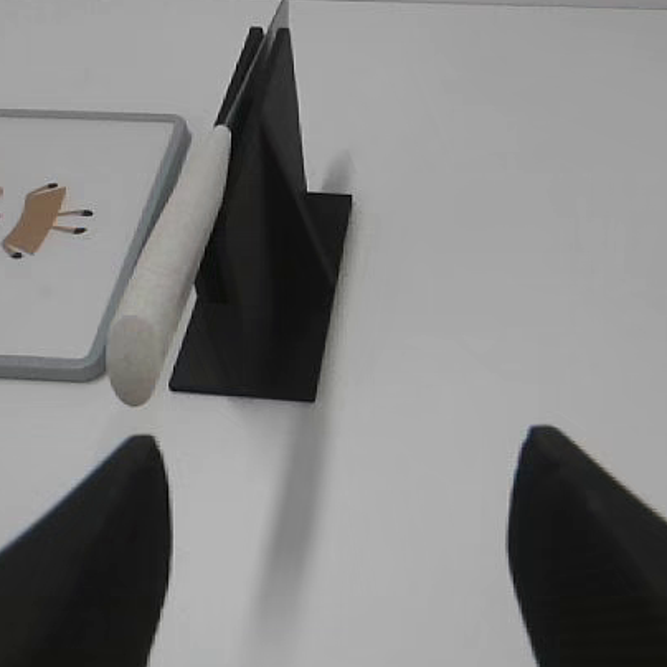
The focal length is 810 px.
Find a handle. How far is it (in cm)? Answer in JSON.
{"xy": [147, 316], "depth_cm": 26.4}
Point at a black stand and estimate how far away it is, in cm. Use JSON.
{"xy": [255, 342], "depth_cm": 40.7}
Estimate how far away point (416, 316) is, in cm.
44.9
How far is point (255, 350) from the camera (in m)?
0.41
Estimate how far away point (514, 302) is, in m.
0.45
